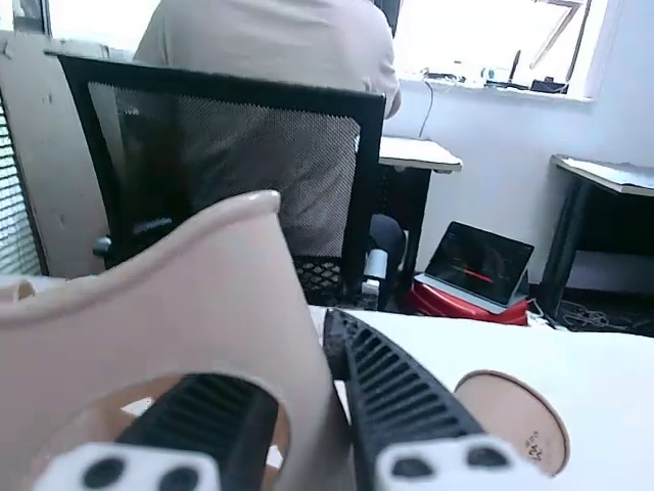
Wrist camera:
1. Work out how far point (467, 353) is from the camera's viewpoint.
About 40.2 centimetres.
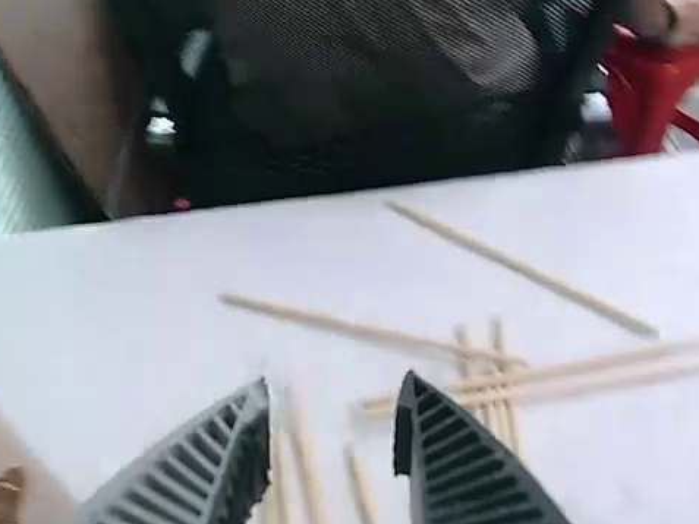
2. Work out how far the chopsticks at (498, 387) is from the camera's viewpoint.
About 35.1 centimetres.
